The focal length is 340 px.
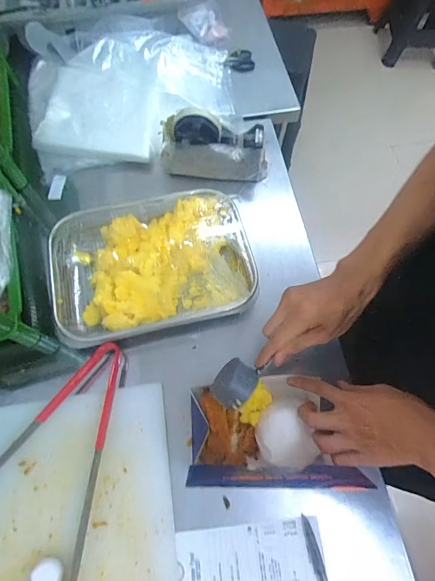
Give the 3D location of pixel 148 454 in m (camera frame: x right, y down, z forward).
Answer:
(-0.094, 0.222, 0.453)

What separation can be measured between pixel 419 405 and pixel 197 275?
1.139 feet

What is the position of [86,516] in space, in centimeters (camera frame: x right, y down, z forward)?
(-16.3, 28.1, 41.7)

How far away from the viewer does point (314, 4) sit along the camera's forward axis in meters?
2.080

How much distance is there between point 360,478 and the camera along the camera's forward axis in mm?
316

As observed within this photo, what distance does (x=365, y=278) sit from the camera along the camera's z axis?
379 mm

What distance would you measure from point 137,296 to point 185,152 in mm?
268

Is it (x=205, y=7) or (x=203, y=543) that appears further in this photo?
(x=205, y=7)

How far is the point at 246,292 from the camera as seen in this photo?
474mm

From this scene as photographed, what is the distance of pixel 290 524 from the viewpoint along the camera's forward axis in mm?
428

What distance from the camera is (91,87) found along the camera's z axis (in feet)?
2.075

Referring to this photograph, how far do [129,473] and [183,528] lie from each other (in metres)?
0.096

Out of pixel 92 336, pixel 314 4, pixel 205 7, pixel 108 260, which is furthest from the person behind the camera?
pixel 314 4

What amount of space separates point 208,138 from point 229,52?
33.5 centimetres

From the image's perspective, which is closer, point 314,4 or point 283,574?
point 283,574

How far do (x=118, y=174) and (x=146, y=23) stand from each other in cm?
34.4

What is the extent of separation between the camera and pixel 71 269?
530 mm

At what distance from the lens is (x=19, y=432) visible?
0.449 meters

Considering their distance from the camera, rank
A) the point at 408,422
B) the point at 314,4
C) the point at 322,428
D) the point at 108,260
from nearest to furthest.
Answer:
1. the point at 408,422
2. the point at 322,428
3. the point at 108,260
4. the point at 314,4

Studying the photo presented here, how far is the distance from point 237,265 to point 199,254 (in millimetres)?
65

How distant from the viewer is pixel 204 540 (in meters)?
0.421

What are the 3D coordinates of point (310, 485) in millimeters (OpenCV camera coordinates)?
(87, 181, 311)
